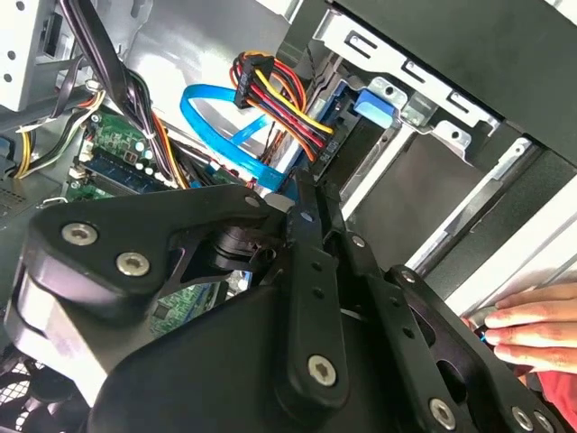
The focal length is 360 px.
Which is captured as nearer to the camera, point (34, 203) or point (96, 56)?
point (96, 56)

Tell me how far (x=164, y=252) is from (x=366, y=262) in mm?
66

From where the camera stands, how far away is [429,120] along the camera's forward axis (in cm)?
15.4

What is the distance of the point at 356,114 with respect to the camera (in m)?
0.159

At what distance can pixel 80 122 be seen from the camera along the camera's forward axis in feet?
0.974

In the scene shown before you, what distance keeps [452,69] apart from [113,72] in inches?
6.57

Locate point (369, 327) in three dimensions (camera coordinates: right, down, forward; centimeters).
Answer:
(2.1, 2.8, 9.0)

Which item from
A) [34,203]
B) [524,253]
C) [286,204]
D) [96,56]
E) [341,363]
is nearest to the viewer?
[341,363]

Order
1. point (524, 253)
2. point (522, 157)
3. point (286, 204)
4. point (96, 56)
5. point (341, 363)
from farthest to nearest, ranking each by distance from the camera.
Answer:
point (524, 253), point (96, 56), point (522, 157), point (286, 204), point (341, 363)

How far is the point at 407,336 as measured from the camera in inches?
3.24

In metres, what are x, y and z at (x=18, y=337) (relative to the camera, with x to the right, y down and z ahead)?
(-0.057, 0.026, 0.075)

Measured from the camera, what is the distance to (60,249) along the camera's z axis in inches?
2.49

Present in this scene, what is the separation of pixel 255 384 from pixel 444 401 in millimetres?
37

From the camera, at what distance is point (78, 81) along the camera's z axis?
0.846 ft

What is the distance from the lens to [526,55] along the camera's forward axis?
12.7 cm

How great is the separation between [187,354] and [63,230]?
3.3 centimetres

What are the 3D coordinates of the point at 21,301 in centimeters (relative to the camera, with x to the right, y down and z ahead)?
(-5.3, 1.7, 7.0)

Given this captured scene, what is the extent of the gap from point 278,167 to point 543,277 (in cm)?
35.6

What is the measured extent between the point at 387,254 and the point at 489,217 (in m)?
0.096

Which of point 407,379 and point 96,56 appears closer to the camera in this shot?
point 407,379

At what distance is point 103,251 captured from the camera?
0.222 ft

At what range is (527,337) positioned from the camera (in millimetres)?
346

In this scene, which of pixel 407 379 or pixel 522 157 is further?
pixel 522 157
